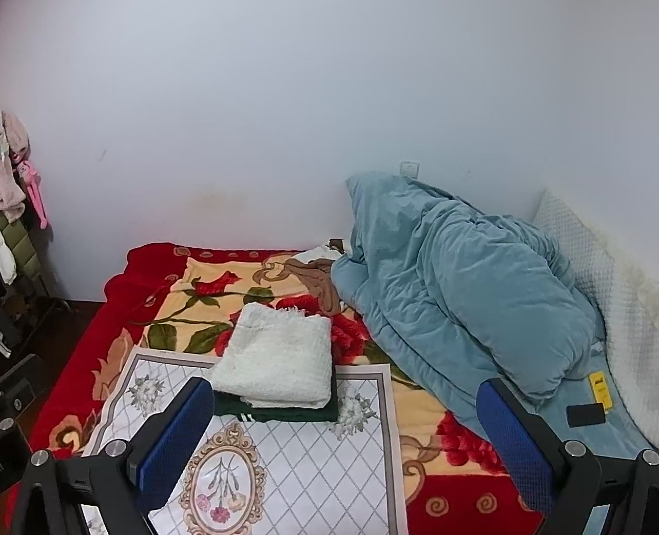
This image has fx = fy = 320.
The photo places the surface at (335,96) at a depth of 110.4 cm.
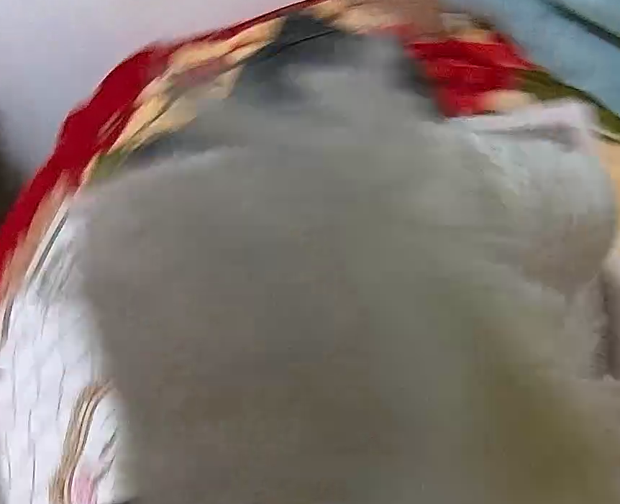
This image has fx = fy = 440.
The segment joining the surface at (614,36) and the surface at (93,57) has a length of 142.3 cm.
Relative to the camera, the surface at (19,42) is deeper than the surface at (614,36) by 87.9 cm.
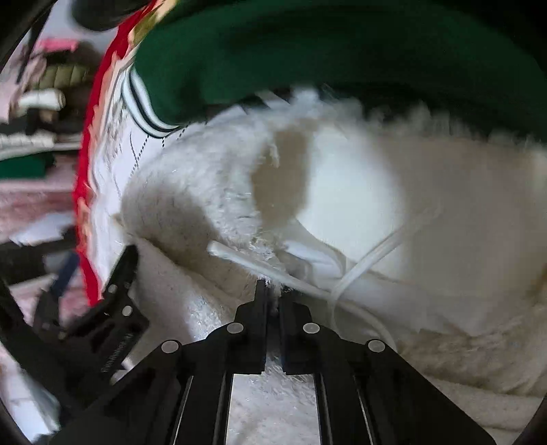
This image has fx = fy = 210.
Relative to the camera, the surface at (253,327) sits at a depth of 7.8 cm.
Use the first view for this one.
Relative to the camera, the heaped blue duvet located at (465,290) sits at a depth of 77.7 cm.
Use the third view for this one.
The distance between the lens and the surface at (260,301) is 9.0 cm.
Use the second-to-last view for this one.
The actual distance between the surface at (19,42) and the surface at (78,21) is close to 30.4 cm.
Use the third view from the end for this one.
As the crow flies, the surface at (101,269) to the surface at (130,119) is 92.1 cm.
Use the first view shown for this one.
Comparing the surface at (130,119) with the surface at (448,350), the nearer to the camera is the surface at (448,350).
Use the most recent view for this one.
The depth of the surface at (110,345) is 8.7 cm.
